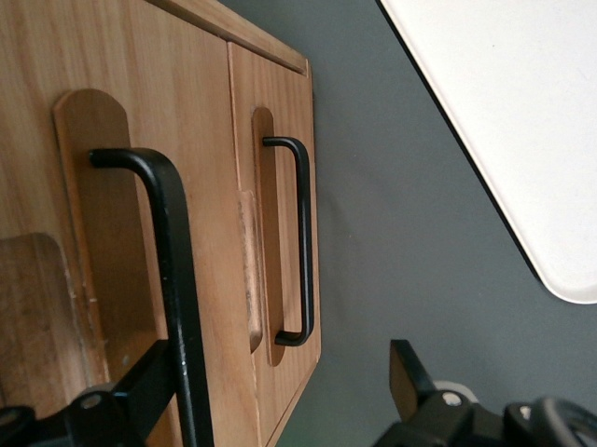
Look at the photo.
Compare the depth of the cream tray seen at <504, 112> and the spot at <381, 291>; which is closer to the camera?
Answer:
The cream tray seen at <504, 112>, by the look of it.
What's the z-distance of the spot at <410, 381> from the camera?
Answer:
Maybe 10.7 cm.
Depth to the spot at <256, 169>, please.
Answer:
I'd say 26.2 cm.
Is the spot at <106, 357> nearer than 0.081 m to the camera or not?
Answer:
no
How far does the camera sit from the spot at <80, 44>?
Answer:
Roughly 13.0 cm.
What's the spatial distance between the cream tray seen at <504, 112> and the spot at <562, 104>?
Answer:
It comes to 4.4 cm.
